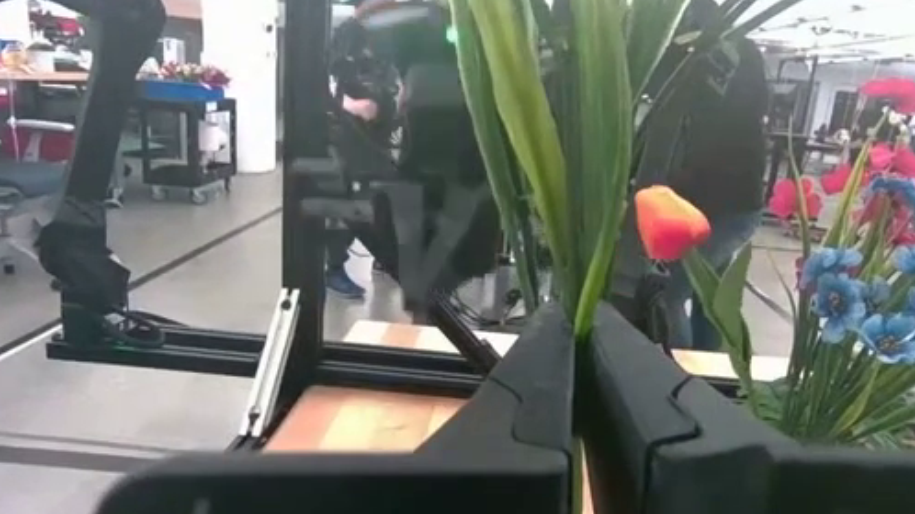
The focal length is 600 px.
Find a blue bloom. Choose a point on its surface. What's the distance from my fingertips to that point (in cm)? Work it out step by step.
Where the fingertips would meet: pixel (572, 333), depth: about 10.9 cm
Blue bloom: pixel (840, 309), depth: about 31.4 cm
Ahead = object depth - fingertip depth = 31.4 - 10.9 = 20.5 cm
Right of the fingertips: about 16.2 cm
Down from the fingertips: about 2.2 cm
Total distance = sqrt(ahead^2 + right^2 + down^2) = sqrt(20.5^2 + 16.2^2 + 2.2^2) = 26.2 cm
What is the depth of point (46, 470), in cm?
161.7
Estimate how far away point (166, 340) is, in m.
0.671
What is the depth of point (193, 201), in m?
4.444
